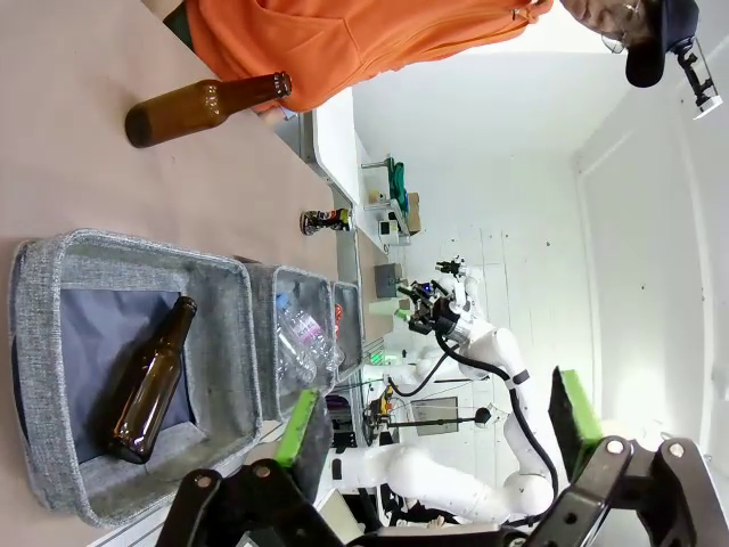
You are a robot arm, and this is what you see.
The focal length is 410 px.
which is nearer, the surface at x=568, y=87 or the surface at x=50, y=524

the surface at x=50, y=524

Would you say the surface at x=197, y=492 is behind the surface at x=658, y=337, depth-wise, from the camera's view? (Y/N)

N

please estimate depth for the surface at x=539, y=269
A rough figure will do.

3.5 m

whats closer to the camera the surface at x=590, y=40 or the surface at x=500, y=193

the surface at x=590, y=40

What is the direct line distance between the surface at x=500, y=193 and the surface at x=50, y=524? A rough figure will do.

3.8 m

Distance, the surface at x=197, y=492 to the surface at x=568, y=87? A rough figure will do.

3.0 m

